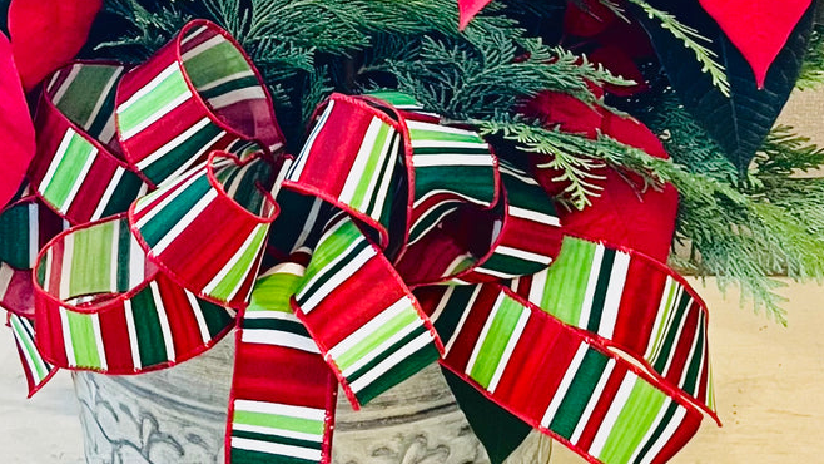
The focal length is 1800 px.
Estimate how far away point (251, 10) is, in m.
0.665
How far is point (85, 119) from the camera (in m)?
0.681
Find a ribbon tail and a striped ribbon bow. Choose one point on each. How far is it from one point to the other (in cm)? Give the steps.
Ribbon tail: pixel (590, 356), depth ≈ 64.5 cm
Striped ribbon bow: pixel (326, 265), depth ≈ 62.2 cm
Difference across the image ≈ 10.1 cm
Depth difference = 64.5 - 62.2 = 2.3 cm
Total distance = sqrt(difference across the image^2 + depth difference^2) = sqrt(10.1^2 + 2.3^2) = 10.4 cm
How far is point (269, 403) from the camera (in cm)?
63.5
